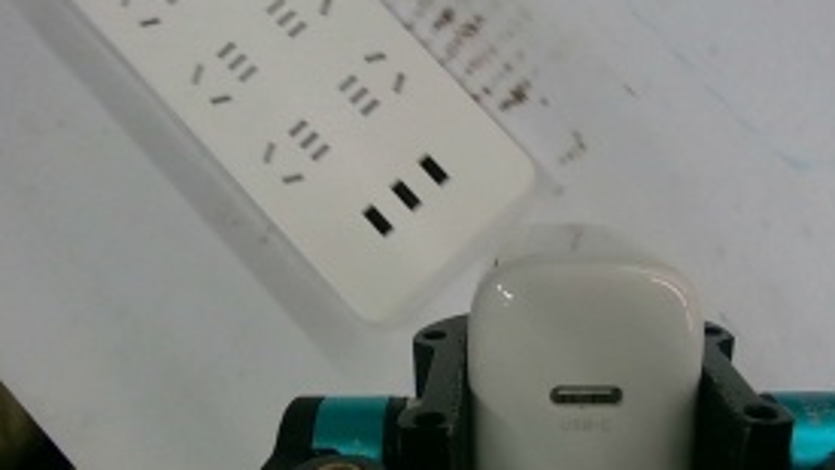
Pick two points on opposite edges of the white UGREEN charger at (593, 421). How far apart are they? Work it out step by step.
Physical span ~ 3.0 cm
Edge pixels: (475, 421), (693, 421)
Span in the image = 693 - 475 = 218 px
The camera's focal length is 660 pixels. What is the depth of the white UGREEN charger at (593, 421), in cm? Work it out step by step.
Distance = focal length * physical span / span in the image = 660 * 3.0 / 218 = 9.1 cm
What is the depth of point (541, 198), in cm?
27.1
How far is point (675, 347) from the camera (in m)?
0.086
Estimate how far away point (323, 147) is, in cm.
24.5
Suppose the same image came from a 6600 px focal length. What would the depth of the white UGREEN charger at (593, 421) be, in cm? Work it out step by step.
Distance = focal length * physical span / span in the image = 6600 * 3.0 / 218 = 90.8 cm
